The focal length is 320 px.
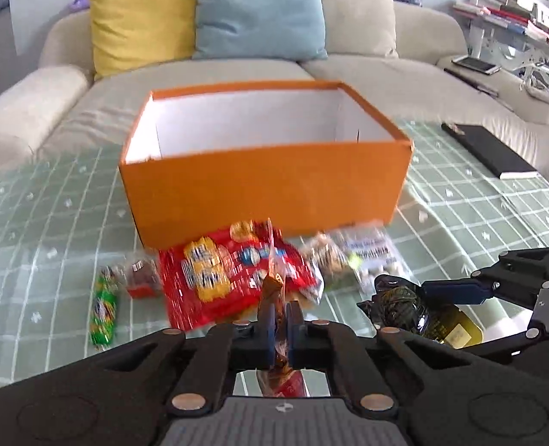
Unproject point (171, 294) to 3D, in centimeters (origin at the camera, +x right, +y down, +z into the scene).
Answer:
(-8.4, 5.8, 24.8)

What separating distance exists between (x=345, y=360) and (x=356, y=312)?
0.722ft

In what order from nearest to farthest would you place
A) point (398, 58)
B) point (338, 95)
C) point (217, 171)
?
point (217, 171) < point (338, 95) < point (398, 58)

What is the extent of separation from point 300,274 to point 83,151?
51.9 cm

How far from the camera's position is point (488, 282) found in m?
0.17

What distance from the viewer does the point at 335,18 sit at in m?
0.96

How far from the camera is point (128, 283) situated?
0.27 m

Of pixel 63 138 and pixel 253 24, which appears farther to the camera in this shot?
pixel 253 24

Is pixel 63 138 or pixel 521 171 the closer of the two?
pixel 521 171

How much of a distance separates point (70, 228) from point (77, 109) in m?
0.50

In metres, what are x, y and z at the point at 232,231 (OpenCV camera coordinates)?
(-0.038, 0.007, 0.288)

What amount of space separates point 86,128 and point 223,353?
0.68 meters

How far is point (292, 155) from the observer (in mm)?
282

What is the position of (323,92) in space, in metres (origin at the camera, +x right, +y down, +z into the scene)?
(0.073, -0.198, 0.456)

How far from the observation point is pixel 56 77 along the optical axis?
776mm

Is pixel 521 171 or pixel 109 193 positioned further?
pixel 521 171

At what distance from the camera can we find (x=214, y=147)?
0.48 metres

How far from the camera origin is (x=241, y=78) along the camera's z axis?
2.468 feet

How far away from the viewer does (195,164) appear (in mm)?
269

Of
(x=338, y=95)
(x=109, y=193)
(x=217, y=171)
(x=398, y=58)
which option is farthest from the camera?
(x=398, y=58)

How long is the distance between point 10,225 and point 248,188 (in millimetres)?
378

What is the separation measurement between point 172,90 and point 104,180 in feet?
0.55

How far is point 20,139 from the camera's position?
54.4 cm
